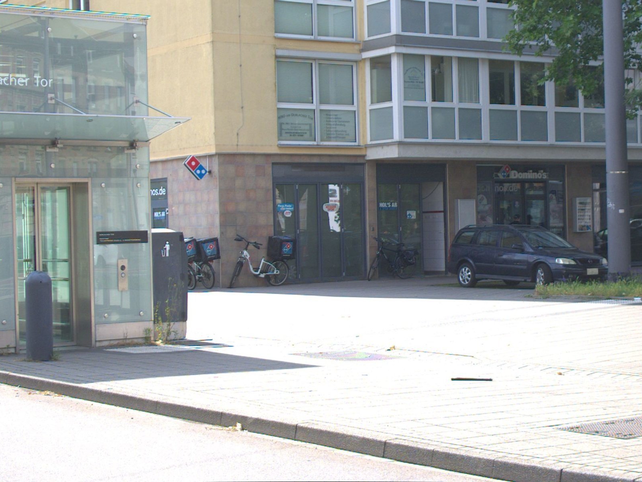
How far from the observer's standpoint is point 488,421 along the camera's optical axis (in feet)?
35.5

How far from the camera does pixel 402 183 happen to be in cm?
3675

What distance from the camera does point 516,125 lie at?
1460 inches

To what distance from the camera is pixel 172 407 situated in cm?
1172

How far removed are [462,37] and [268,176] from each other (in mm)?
6475

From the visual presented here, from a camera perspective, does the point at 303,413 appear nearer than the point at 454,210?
Yes

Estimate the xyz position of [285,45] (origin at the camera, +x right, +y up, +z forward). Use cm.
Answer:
(-89, 487, 3443)

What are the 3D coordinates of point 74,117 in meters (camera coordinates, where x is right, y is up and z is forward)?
(-3.13, 1.56, 17.45)

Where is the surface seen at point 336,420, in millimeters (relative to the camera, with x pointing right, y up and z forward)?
(117, -1404, 10823)

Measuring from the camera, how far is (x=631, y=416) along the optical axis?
11023 millimetres

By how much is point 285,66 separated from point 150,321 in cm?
1730

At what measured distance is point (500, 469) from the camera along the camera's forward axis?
8715 millimetres

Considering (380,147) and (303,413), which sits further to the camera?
(380,147)

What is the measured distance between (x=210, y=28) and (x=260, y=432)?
80.5 ft

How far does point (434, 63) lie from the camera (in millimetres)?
35472

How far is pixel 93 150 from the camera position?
57.5ft

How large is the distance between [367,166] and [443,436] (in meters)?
26.1

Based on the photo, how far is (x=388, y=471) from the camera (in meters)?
9.26

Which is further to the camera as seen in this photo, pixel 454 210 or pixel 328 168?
pixel 454 210

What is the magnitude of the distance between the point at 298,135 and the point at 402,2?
4288 millimetres

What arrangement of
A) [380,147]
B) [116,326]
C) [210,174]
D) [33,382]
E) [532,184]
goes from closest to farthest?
[33,382] → [116,326] → [210,174] → [380,147] → [532,184]

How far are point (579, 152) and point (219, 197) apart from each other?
418 inches

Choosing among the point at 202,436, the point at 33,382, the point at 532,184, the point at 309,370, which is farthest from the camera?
the point at 532,184
